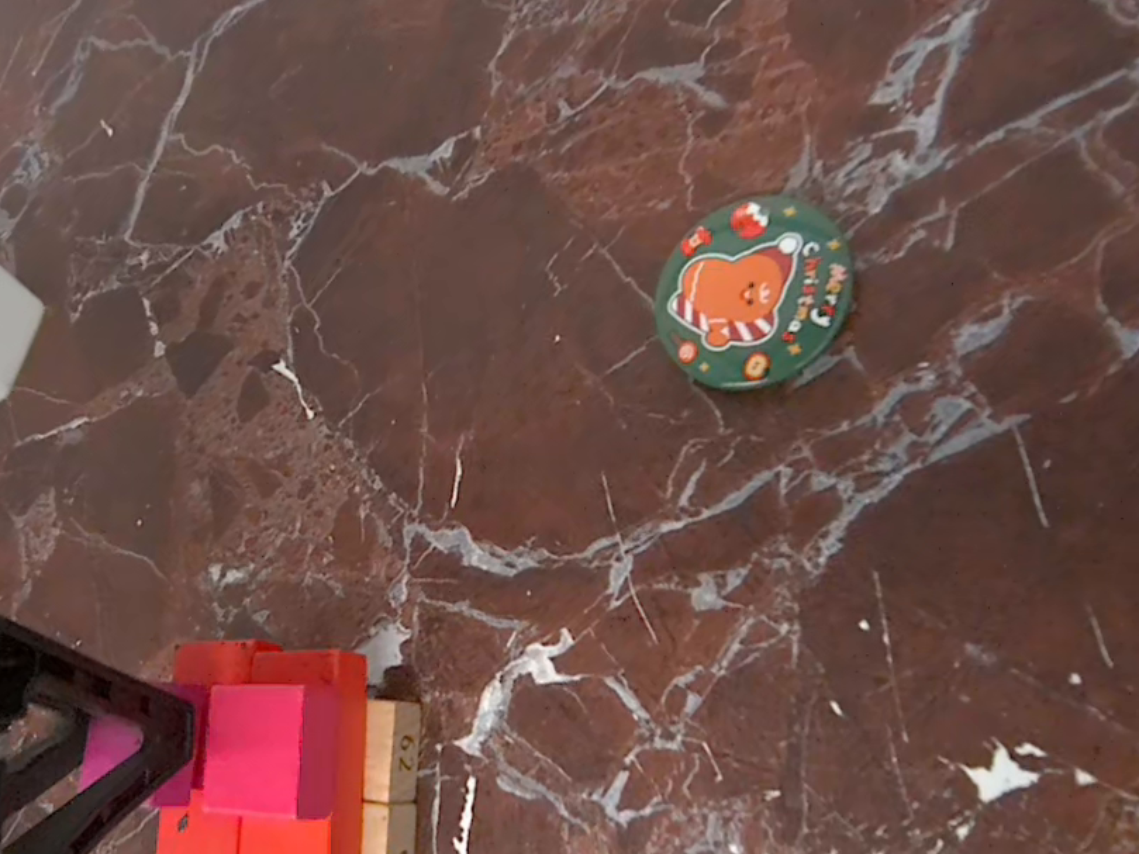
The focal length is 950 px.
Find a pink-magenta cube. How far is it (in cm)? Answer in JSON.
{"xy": [266, 722], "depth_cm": 23.8}
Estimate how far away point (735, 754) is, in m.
0.22
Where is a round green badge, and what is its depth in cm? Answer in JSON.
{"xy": [753, 289], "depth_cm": 24.0}
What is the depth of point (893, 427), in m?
0.22
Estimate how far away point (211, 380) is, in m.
0.34
